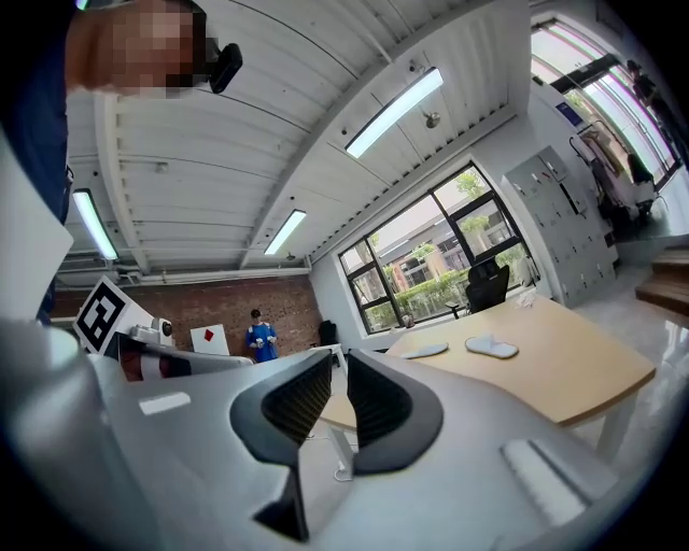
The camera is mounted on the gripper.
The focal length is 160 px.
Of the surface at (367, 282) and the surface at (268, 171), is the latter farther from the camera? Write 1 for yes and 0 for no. 0
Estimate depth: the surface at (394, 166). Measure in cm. Looks like 223cm.
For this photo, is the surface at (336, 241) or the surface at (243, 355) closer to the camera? That would be the surface at (243, 355).
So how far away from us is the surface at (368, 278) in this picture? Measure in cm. The camera is 367cm from the surface at (368, 278).
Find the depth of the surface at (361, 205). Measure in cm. The camera is 299cm from the surface at (361, 205).
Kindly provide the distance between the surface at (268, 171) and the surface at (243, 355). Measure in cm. The distance is about 316cm.
